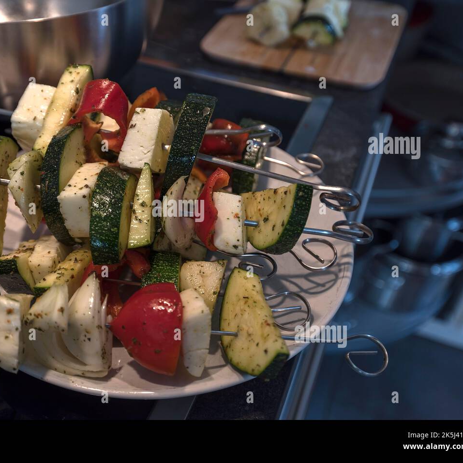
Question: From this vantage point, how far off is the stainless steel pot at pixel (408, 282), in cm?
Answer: 76.4cm

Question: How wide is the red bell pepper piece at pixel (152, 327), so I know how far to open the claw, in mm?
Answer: 38mm

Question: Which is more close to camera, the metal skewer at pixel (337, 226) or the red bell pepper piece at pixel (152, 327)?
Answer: The red bell pepper piece

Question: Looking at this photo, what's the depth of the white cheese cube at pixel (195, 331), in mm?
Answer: 325mm

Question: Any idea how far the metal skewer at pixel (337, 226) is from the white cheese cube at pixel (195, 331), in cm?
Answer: 12.5cm

